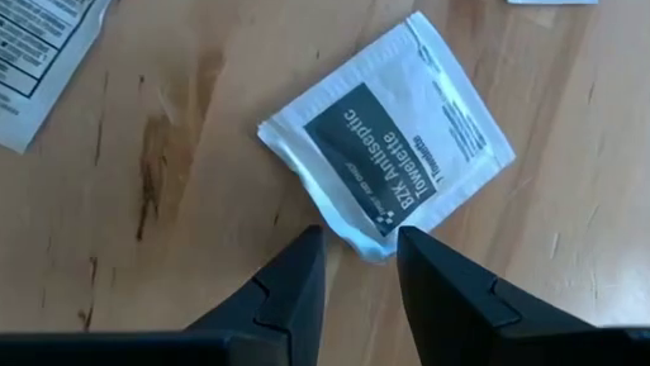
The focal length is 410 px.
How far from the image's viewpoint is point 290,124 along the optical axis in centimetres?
9.9

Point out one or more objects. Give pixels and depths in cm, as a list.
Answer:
- dark label (402,147): 10.4 cm

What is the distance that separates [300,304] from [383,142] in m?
0.049

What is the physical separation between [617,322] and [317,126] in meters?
0.112

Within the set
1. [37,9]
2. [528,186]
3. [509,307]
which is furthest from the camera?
[528,186]

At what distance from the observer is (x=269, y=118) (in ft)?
0.323

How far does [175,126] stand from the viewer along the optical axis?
94mm

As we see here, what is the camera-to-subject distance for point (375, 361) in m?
0.109

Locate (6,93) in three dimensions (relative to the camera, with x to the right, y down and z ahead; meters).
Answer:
(-0.067, -0.019, 0.086)

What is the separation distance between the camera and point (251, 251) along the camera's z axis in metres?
0.100

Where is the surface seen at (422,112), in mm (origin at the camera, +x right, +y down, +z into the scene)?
(25, -18, 105)

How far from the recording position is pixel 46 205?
8.9 centimetres

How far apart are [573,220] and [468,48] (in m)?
0.060

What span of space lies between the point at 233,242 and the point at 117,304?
0.029 meters

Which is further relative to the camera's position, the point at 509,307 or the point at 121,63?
the point at 121,63

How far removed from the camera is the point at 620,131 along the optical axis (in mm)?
122

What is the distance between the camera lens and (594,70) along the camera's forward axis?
11.9cm
